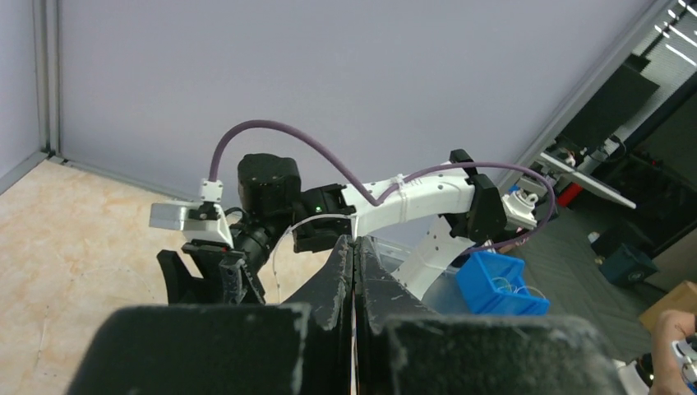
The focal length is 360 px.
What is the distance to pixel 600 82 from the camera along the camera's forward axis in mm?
766

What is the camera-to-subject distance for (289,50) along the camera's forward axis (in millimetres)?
710

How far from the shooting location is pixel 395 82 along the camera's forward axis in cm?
76.4

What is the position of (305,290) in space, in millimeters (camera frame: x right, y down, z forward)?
(-13, 24, 91)

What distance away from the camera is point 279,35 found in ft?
2.274

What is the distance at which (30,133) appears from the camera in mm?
725

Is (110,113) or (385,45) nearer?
(385,45)

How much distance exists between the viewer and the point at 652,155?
3.804m

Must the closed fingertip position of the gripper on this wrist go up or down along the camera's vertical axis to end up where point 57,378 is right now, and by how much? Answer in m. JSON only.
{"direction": "down", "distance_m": 0.228}

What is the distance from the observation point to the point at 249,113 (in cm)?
78.5

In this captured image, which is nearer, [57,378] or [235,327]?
[235,327]

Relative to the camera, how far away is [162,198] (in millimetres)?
799

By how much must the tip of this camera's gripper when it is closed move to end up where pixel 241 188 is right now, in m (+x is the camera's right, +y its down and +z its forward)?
(-0.128, -0.030, 0.251)

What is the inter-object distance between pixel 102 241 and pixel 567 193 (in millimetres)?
5066

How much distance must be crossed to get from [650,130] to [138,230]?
474.5cm

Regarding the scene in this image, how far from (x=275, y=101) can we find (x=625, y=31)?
744 mm

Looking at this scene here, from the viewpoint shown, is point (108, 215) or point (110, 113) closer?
point (108, 215)

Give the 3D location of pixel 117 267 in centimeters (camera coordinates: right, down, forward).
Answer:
(-42.7, 12.7, 63.3)

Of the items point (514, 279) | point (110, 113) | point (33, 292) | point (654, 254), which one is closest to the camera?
point (33, 292)

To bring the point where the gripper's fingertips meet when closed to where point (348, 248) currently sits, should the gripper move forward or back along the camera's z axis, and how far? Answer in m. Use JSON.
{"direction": "back", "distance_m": 0.020}

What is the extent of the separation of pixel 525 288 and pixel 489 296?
0.219 m

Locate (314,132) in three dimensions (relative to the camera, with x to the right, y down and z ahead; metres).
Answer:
(-0.093, -0.151, 0.823)

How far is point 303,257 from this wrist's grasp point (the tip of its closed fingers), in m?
0.731

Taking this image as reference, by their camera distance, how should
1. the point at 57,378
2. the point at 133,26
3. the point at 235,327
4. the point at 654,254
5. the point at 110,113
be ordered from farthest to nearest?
the point at 654,254, the point at 110,113, the point at 133,26, the point at 57,378, the point at 235,327

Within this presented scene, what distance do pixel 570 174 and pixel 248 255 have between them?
0.965 m

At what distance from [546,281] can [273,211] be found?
10.364 feet

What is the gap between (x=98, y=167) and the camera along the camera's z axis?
2.660ft
